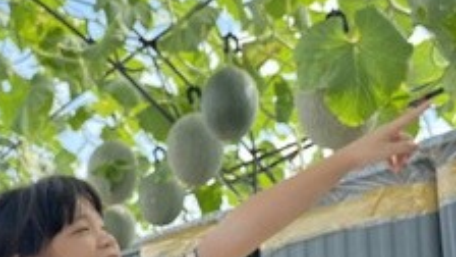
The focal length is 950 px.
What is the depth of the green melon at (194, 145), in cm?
152.3
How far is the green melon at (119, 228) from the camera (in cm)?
214.1
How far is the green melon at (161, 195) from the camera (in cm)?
176.3
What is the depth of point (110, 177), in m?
1.86
